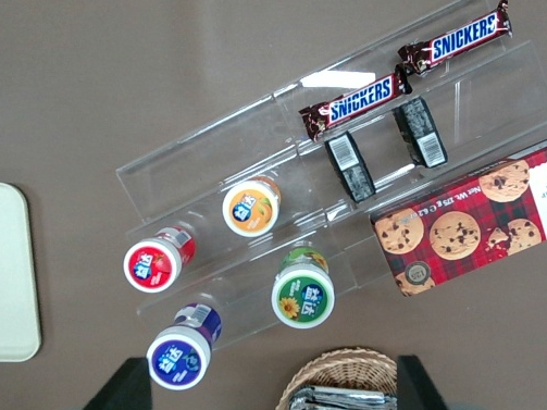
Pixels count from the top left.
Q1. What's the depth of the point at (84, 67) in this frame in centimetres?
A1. 57.4 cm

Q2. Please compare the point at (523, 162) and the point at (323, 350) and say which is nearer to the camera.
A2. the point at (523, 162)

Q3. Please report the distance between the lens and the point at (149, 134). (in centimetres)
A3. 57.4 cm

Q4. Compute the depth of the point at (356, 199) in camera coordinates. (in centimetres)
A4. 43.1 cm

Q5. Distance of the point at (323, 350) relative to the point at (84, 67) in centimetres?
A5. 48.8 cm

